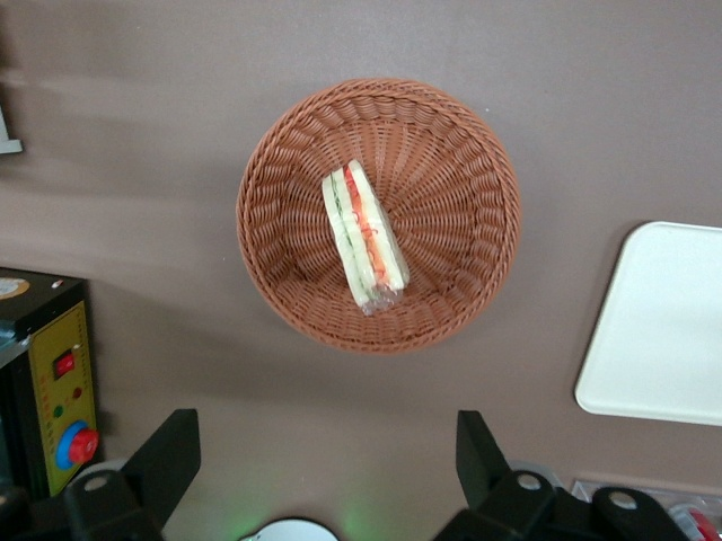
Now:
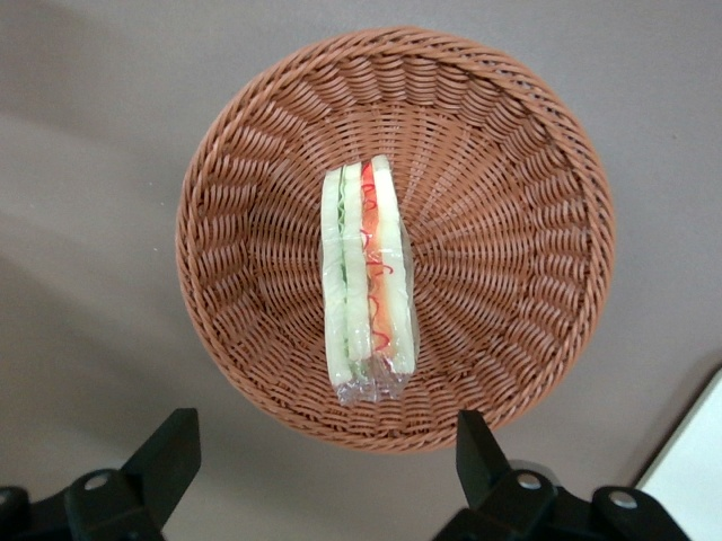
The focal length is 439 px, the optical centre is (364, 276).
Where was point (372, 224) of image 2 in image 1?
[359, 206]
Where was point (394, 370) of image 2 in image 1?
[391, 288]
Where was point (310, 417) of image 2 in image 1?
[354, 340]
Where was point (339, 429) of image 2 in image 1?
[375, 343]
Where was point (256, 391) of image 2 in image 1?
[315, 332]
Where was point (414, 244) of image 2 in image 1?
[391, 210]
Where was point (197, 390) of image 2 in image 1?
[275, 346]
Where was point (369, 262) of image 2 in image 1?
[362, 230]
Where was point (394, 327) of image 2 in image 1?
[385, 264]
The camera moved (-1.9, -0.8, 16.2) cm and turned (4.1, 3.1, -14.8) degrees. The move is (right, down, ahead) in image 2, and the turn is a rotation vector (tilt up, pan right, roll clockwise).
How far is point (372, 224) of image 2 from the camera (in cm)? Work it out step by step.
In image 1: (359, 206)
Lens distortion: small
With the camera's turn undone = (359, 206) rotated by (-4.1, -3.1, 14.8) degrees = (350, 236)
Shift in x = 350 − 372 = -22 px
Pixels from centre = 350 − 364 = -14 px
Depth = (focal length × move right − pixels from centre × move ahead) ÷ shift = (439 × (-1.9) − (-14) × 16.2) ÷ (-22) = (-834.1 − (-226.8)) ÷ (-22) = -607.3 ÷ (-22) = 27.6 cm
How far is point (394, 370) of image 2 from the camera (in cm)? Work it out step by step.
In image 1: (391, 288)
Lens distortion: small
With the camera's turn undone = (391, 288) rotated by (-4.1, -3.1, 14.8) degrees = (360, 323)
Shift in y = 323 − 370 = -47 px
Pixels from centre = 323 − 276 = 47 px
Depth = (focal length × move down − pixels from centre × move ahead) ÷ shift = (439 × (-0.8) − 47 × 16.2) ÷ (-47) = (-351.2 − 761.4) ÷ (-47) = -1112.6 ÷ (-47) = 23.7 cm
